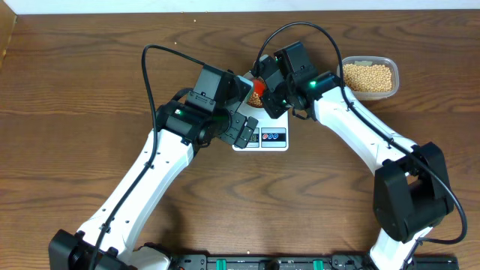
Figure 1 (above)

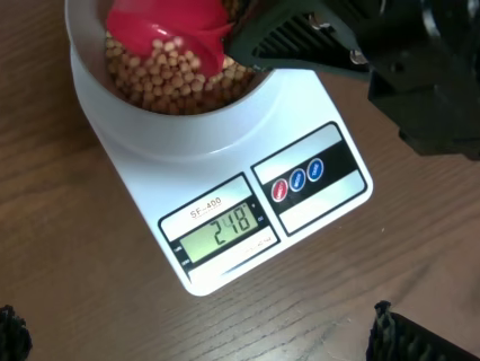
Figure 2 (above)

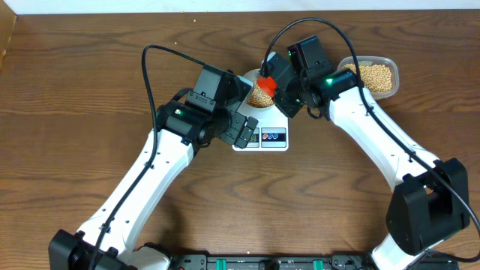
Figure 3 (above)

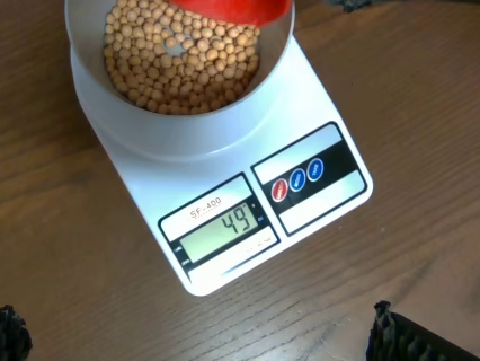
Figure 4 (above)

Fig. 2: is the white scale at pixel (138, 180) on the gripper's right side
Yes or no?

No

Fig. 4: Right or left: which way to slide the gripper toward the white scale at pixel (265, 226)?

Right

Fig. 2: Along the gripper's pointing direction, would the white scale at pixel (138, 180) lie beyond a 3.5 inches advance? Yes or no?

Yes

